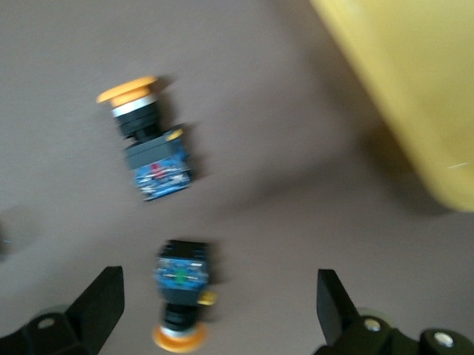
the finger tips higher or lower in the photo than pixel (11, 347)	higher
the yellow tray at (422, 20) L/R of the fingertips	right
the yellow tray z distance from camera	0.22 m
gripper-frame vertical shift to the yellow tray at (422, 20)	up by 0.14 m
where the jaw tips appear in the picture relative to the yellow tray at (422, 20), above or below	below
